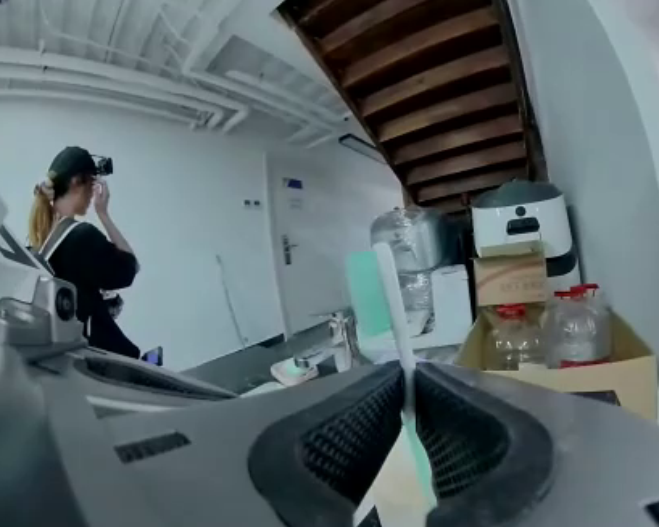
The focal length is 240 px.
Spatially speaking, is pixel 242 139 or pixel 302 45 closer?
pixel 302 45

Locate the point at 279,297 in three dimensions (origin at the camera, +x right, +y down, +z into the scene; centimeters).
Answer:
(-55.5, 37.3, 279.8)

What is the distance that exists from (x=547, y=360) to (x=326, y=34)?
237.0 centimetres

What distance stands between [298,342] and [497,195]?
247.4 cm

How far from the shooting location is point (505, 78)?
1.136m

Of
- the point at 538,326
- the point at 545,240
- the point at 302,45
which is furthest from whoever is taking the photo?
the point at 302,45

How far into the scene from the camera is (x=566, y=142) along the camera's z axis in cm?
81.4

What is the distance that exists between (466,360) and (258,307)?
7.386 ft

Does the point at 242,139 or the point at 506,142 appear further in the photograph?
the point at 242,139

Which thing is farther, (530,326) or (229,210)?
(229,210)

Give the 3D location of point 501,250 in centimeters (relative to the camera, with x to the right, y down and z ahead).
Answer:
(75.1, -4.5, 89.2)

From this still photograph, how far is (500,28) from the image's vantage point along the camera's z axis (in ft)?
2.776

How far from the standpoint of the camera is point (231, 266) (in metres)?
2.475

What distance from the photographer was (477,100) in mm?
1345

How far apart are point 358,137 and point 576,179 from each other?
2.602 metres

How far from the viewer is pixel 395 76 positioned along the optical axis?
1.476m

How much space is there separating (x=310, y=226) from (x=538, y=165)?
8.807 feet

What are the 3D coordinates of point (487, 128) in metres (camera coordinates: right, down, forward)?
(1.226, -1.115, 1.504)

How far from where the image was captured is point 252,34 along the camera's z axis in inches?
53.35

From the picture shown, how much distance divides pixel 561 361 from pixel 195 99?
3074mm

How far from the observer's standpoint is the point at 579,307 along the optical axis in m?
0.590

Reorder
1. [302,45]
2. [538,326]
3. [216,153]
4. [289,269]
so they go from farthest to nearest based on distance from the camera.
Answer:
[289,269] > [216,153] > [302,45] > [538,326]

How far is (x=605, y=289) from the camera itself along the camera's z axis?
58.7 centimetres
